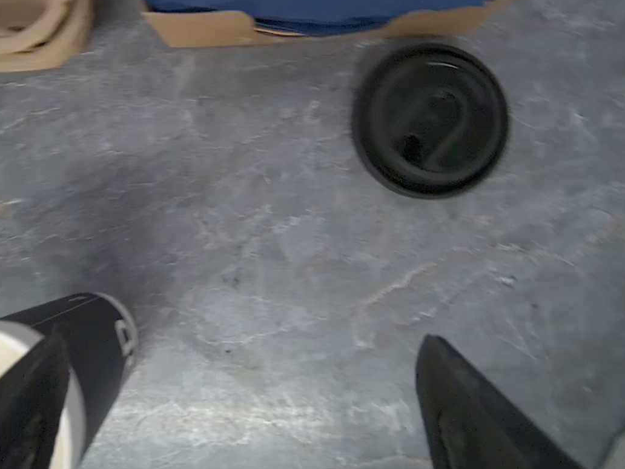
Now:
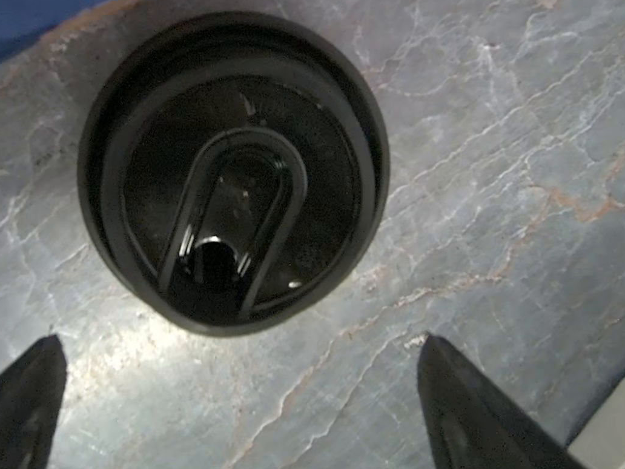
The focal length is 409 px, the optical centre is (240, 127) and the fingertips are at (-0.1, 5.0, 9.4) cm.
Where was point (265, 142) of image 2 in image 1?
[453, 95]
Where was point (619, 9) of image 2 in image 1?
out of view
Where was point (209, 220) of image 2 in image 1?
[415, 126]
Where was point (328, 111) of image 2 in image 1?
[487, 92]
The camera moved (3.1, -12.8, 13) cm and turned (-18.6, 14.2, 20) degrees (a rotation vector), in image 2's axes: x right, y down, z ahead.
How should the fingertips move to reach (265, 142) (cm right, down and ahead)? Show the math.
In image 1: (453, 95)
Lens distortion: small
With the camera's turn undone = (453, 95) rotated by (18.6, -14.2, -20) degrees = (306, -93)
Shift in y = -93 - 142 = -235 px
Pixels from centre = -93 - 127 = -220 px
Depth = (focal length * move down - pixels from centre * move ahead) / shift = (409 * (-12.8) - (-220) * 13) / (-235) = (-5235.2 - (-2860)) / (-235) = -2375.2 / (-235) = 10.1 cm
Right of the camera = (x - centre x) * depth / focal length = (265 - 240) * 10.1 / 409 = 0.6 cm
Down from the camera = (y - centre y) * depth / focal length = (142 - 127) * 10.1 / 409 = 0.4 cm
Offset = (right, down, depth) - fingertips = (0.6, 0.4, 10.1) - (-0.1, 5.0, 9.4) = (0.7, -4.6, 0.7) cm
If I closed now, would that point be between the fingertips? no
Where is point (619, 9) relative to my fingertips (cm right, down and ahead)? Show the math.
In image 1: out of view, so can't triangulate
Depth by eye: about 14.9 cm
Right of the camera: about 13.8 cm
Down from the camera: about -4.0 cm
Offset = (right, down, depth) - fingertips = (13.8, -4.0, 14.9) - (-0.1, 5.0, 9.4) = (13.9, -9.0, 5.5) cm
If I closed now, would that point be between the fingertips? no
